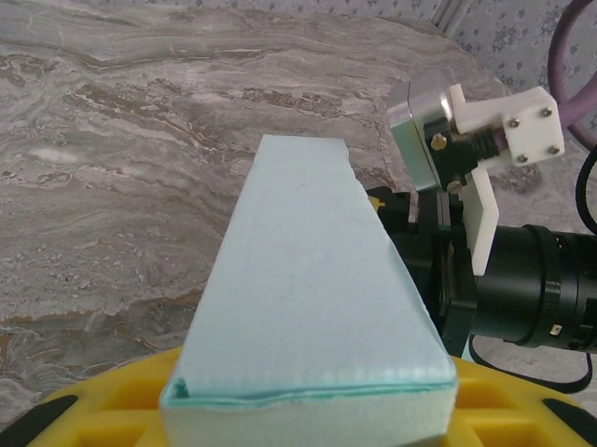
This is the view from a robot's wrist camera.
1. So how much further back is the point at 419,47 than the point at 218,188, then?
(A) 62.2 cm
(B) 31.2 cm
B
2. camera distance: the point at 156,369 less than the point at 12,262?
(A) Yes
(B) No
A
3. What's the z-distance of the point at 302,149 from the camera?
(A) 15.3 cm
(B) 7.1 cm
A
